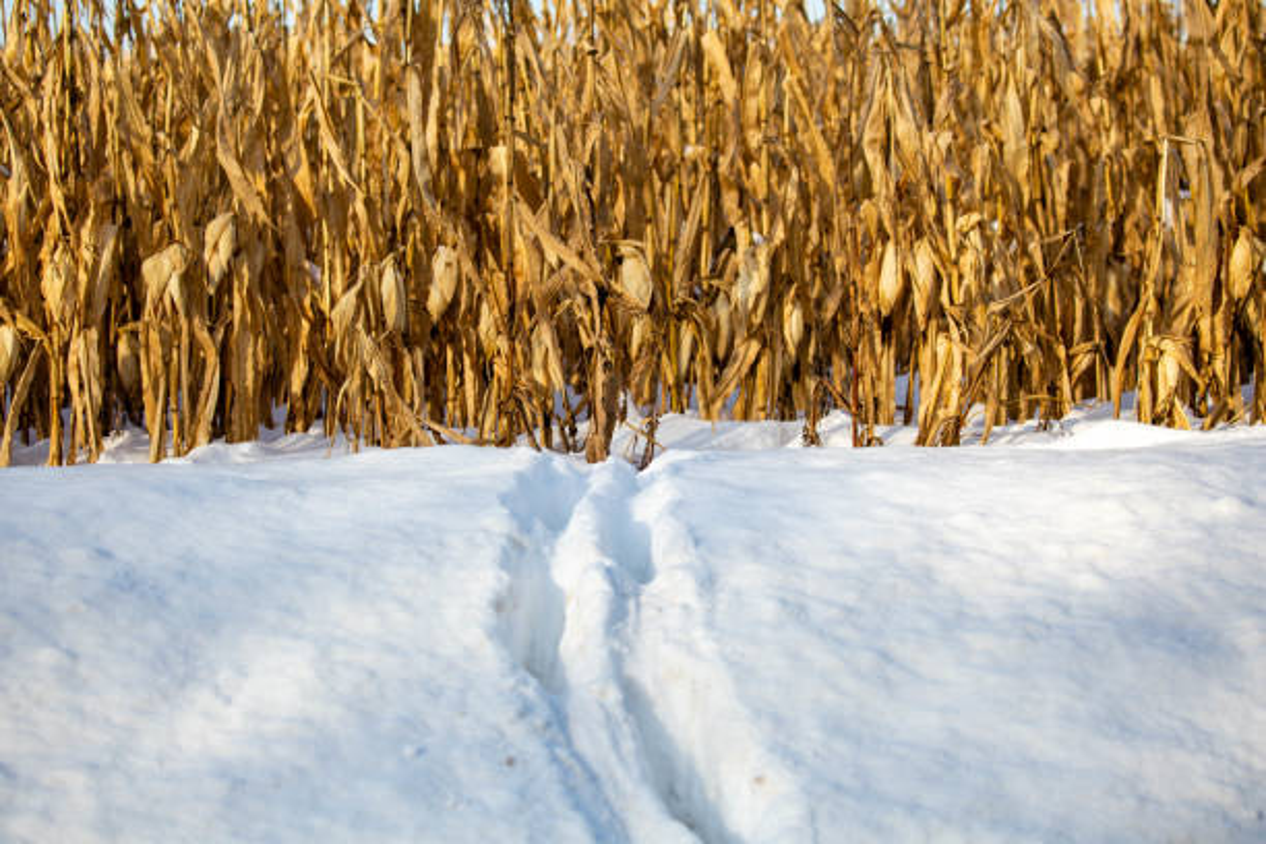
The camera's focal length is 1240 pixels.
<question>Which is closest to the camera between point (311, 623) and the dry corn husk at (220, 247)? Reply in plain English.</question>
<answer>Comparing point (311, 623) with the dry corn husk at (220, 247), the nearer to the camera is point (311, 623).</answer>
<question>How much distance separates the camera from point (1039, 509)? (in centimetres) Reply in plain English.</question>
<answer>From where the picture was taken, point (1039, 509) is about 218.8 cm away.</answer>
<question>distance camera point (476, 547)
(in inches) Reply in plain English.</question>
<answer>The depth of point (476, 547) is 82.5 in.</answer>
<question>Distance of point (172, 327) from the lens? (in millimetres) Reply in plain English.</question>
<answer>The z-distance from the camera to point (172, 327) is 3441 mm.</answer>
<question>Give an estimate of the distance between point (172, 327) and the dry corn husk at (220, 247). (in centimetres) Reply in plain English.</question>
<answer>The dry corn husk at (220, 247) lies at a distance from point (172, 327) of about 29.1 cm.</answer>
